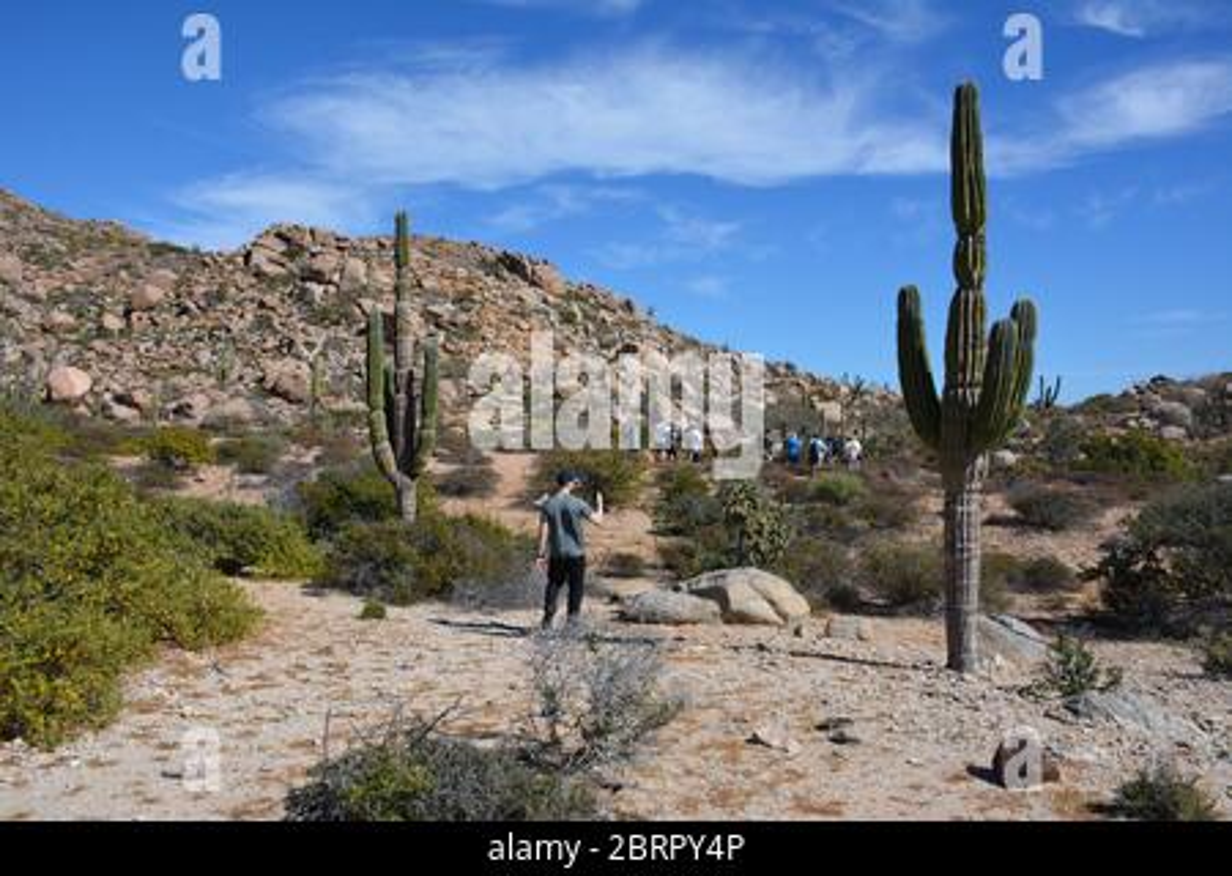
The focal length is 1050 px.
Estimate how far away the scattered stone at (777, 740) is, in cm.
589.8
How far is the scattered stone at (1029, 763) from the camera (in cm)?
530.9
